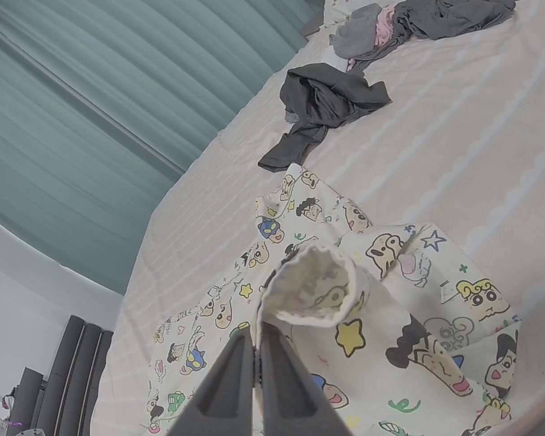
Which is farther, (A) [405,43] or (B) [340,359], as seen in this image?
(A) [405,43]

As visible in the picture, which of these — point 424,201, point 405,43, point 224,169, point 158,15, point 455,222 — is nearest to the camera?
point 455,222

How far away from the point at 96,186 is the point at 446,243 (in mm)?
2098

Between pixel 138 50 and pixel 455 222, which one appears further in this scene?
pixel 138 50

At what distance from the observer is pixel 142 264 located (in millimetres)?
988

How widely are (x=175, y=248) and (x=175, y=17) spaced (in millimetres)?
1404

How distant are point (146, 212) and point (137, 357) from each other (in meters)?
1.500

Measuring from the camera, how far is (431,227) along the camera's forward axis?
0.720ft

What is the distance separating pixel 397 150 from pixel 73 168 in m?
2.077

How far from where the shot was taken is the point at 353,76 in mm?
401

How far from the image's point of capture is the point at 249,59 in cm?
132.8

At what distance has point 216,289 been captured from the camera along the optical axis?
1.436ft

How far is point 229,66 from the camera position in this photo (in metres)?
1.325

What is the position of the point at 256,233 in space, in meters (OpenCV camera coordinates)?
(-0.031, 0.031, 0.457)

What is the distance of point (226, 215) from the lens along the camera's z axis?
60.4 centimetres

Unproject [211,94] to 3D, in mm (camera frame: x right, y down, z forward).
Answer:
(-404, -830, 1398)

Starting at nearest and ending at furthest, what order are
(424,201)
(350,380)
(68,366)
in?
(350,380), (424,201), (68,366)

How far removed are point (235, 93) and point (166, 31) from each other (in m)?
0.618

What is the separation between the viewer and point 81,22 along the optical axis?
2.866 feet

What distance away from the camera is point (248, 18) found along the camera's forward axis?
1.178 metres

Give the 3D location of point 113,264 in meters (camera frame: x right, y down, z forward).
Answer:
(-1.626, 0.500, 2.024)

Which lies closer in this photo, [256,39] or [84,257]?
[256,39]

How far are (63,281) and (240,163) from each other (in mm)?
2369
